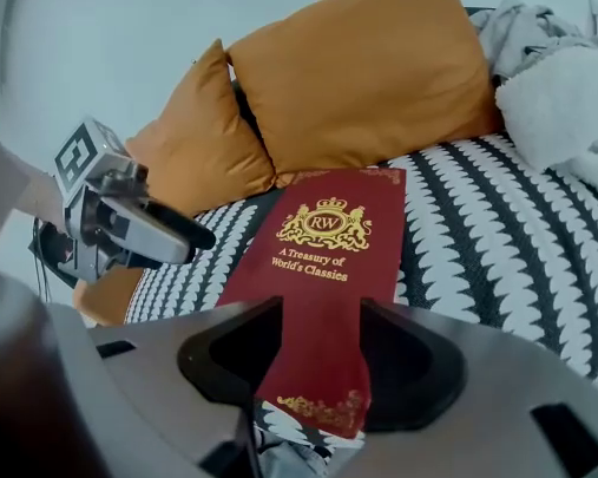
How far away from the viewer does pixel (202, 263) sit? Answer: 342 millimeters.
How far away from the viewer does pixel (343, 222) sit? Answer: 179 millimeters.
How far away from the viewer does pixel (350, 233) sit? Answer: 170 millimeters.
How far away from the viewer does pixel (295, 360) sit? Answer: 132 millimeters.
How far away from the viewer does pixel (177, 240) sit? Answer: 141 millimeters.
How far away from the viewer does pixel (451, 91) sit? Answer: 166 millimeters.
